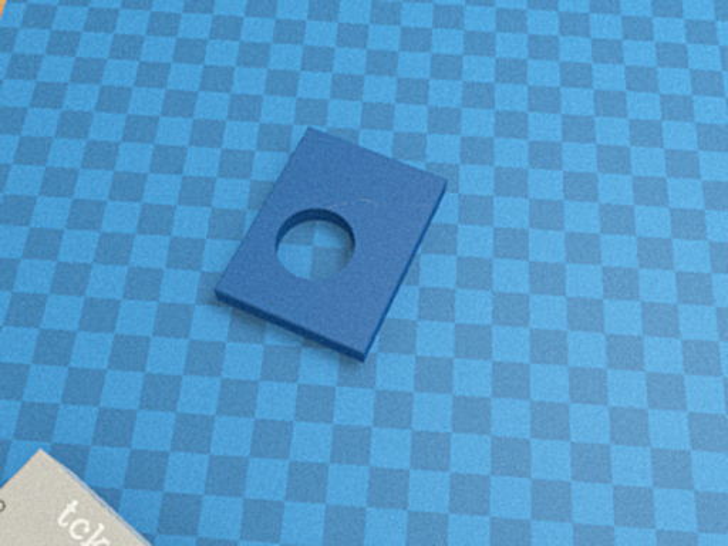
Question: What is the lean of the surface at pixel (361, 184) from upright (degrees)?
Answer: 90

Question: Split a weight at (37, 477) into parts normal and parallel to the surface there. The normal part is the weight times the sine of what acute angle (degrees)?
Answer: 90

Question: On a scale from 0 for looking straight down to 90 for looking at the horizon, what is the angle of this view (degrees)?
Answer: 25

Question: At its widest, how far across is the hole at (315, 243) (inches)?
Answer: 1.0

